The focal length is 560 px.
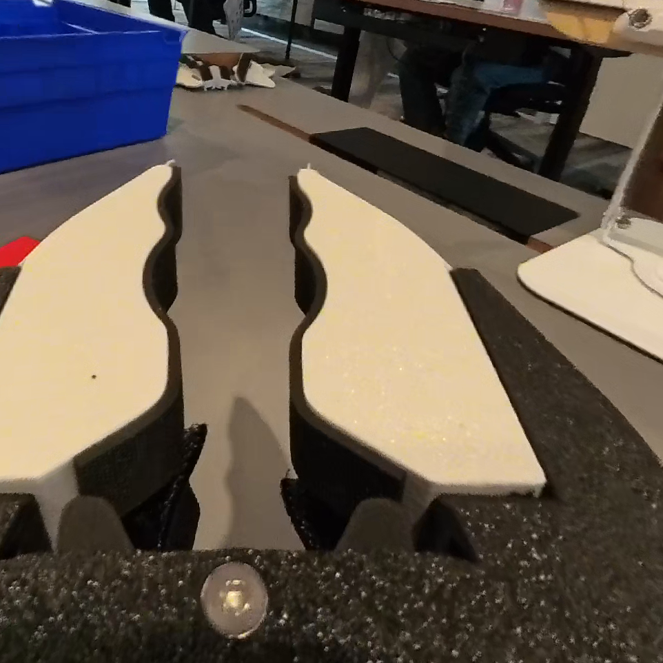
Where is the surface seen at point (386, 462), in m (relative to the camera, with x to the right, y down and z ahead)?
(0.005, 0.014, 0.070)

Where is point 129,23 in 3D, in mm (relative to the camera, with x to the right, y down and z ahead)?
(-194, -297, 465)

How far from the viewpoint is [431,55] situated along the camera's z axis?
2219 millimetres

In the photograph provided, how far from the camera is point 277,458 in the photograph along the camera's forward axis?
233 mm

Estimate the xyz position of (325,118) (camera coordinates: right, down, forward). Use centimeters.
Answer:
(-0.8, -26.1, 64.4)

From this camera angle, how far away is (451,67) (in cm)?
223.6

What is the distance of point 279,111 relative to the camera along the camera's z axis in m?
0.634

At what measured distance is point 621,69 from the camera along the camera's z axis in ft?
11.243

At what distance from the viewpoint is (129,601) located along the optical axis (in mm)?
52

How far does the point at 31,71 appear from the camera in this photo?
34.0cm

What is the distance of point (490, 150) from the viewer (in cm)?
261.5

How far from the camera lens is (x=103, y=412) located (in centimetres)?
6.9
